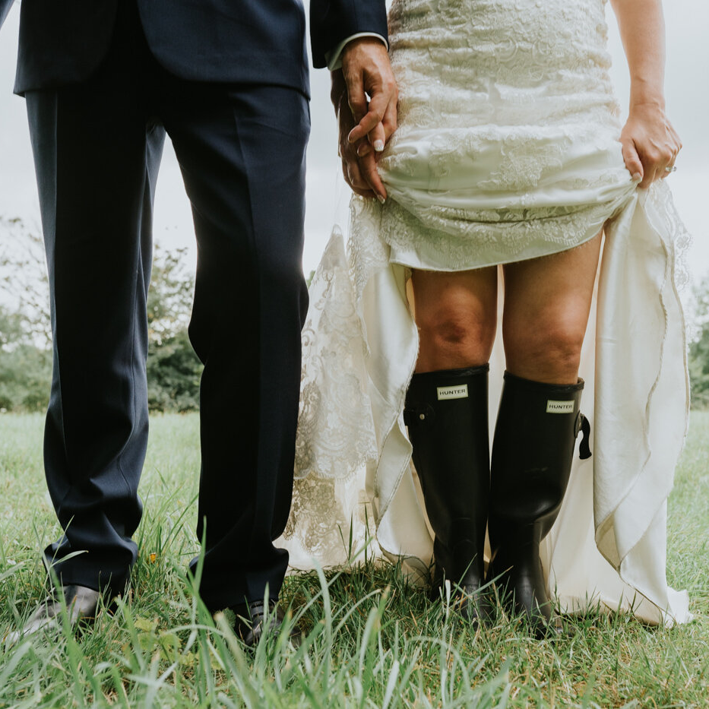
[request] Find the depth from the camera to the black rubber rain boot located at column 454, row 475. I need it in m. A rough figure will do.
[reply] 1.5 m
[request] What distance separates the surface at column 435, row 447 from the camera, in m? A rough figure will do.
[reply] 1.5 m
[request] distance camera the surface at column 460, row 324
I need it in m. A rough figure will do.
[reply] 1.5 m
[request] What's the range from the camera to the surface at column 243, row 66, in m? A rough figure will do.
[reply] 1.3 m
